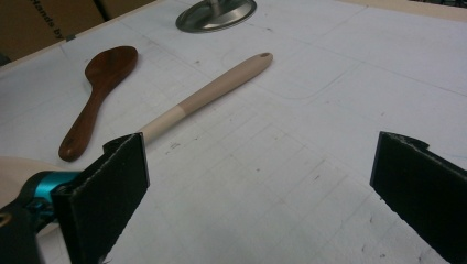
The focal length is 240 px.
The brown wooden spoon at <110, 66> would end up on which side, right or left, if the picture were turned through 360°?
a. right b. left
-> b
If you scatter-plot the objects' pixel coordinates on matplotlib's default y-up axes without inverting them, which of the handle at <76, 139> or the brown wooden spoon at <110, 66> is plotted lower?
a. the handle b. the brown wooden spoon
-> b
